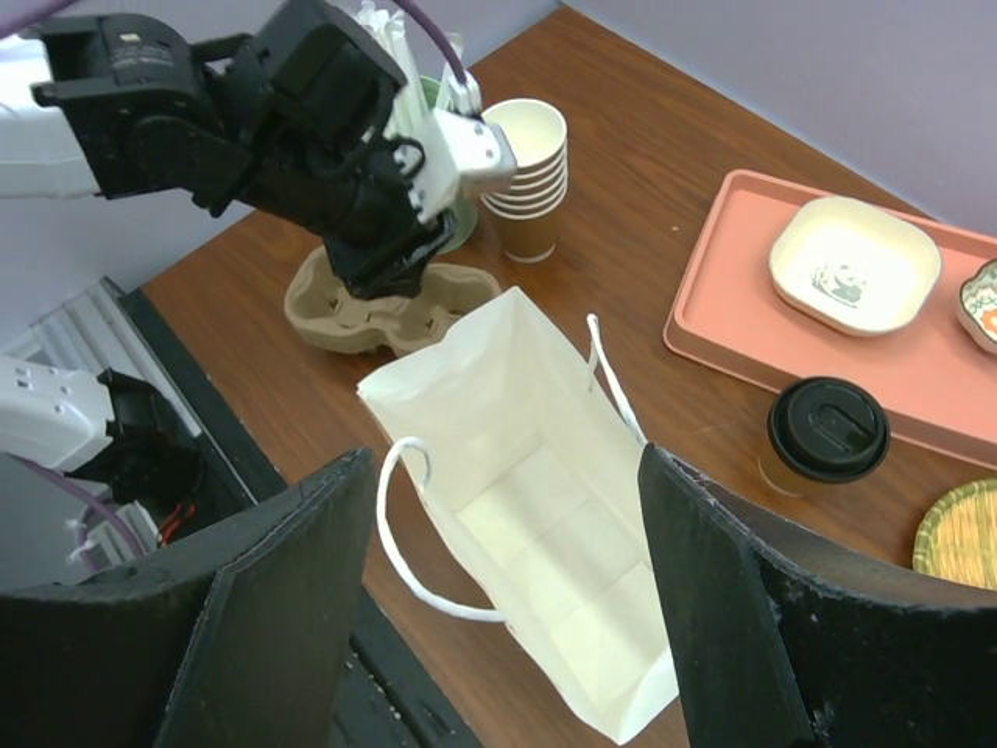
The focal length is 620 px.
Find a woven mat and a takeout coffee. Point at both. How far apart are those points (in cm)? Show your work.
Woven mat: pixel (958, 532), depth ≈ 50.9 cm
Takeout coffee: pixel (826, 435), depth ≈ 46.7 cm
Difference in the image plane ≈ 16.0 cm
Depth difference = 50.9 - 46.7 = 4.2 cm
Straight-line distance = sqrt(difference in the image plane^2 + depth difference^2) = sqrt(16.0^2 + 4.2^2) = 16.5 cm
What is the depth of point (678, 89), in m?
0.79
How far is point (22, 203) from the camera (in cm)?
61.4
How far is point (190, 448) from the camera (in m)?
0.58
